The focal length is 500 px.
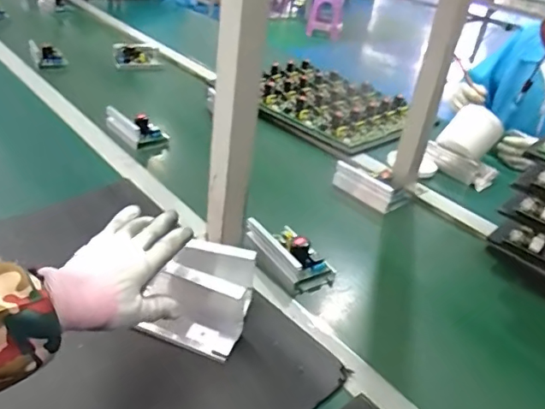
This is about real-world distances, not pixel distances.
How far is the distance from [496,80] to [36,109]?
43.63 inches

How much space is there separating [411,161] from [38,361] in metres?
0.77

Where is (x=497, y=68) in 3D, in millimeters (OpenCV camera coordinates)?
(576, -347, 1272)

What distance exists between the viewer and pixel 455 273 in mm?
779

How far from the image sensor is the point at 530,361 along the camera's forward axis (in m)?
0.67

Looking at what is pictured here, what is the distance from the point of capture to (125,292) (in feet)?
1.40

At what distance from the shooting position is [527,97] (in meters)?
1.22

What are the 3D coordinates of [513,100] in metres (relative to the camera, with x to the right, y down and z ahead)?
(0.602, -0.259, 1.239)

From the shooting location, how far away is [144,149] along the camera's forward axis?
992mm

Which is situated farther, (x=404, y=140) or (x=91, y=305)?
(x=404, y=140)

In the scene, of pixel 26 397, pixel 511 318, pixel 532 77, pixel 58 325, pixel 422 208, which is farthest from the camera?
pixel 532 77

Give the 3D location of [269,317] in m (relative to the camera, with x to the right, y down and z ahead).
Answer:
(-0.004, 0.139, 0.614)

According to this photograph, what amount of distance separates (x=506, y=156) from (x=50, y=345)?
1.03m

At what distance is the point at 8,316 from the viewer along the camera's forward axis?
352 mm

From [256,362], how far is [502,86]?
3.427 ft

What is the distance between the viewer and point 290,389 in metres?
0.54

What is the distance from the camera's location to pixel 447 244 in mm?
840

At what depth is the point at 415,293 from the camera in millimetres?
743

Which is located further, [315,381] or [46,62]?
[46,62]

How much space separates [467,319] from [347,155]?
44.1 cm

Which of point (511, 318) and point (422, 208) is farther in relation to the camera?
point (422, 208)

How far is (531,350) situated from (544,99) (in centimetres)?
74.3

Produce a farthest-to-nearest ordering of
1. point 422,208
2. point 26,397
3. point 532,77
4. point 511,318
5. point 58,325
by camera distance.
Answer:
point 532,77 → point 422,208 → point 511,318 → point 26,397 → point 58,325
